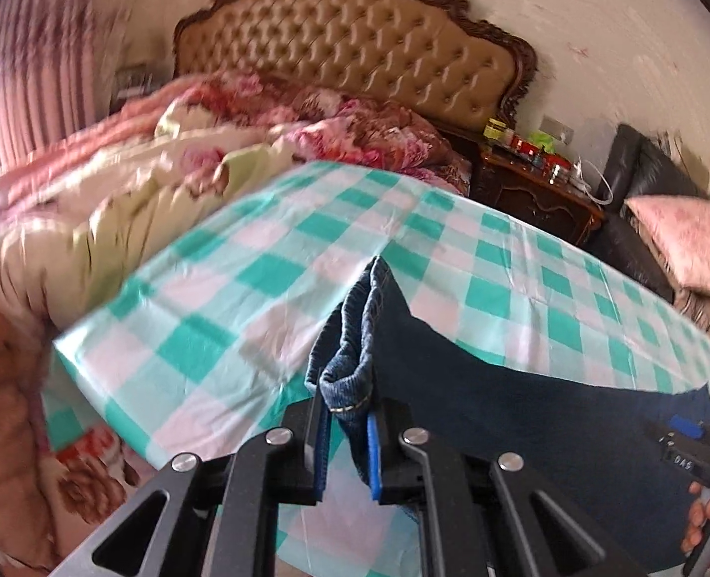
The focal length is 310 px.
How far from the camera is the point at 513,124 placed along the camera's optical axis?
112.2 centimetres

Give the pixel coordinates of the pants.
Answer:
[476,388]

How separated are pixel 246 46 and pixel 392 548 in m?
1.974

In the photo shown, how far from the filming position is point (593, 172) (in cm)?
98.8

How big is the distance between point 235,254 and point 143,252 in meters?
0.179

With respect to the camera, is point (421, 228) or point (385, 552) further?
point (421, 228)

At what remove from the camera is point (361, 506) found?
0.535ft

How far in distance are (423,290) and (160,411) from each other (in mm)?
279

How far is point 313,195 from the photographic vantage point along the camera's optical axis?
450 mm

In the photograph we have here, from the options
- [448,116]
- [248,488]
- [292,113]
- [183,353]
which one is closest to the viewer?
[248,488]

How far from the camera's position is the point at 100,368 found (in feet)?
0.611

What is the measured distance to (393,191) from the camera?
1.681ft

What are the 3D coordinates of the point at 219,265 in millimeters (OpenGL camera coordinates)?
(-144, 26, -306)

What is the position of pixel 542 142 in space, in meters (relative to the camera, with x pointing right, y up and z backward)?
(0.841, 0.662, -1.076)

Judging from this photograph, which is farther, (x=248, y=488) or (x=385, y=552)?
(x=385, y=552)

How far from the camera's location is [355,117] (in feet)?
2.932

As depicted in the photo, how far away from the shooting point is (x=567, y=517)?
0.040 m

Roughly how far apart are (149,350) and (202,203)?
29.2cm
